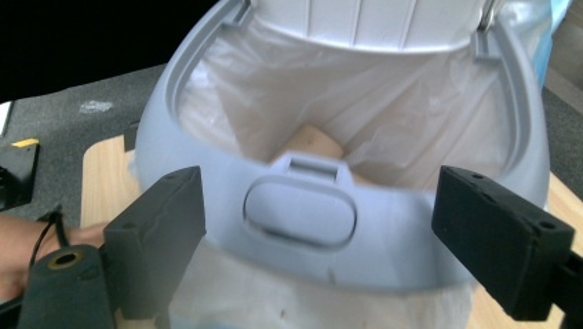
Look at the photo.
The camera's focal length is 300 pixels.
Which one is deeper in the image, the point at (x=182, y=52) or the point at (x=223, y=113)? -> The point at (x=223, y=113).
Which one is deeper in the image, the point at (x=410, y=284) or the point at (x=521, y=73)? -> The point at (x=521, y=73).
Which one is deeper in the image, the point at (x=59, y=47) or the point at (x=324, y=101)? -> The point at (x=59, y=47).
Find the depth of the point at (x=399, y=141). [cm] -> About 28.6 centimetres.
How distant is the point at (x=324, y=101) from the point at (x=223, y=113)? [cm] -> About 11.4 centimetres.
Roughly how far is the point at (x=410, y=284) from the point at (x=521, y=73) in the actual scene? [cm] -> About 12.0 centimetres.
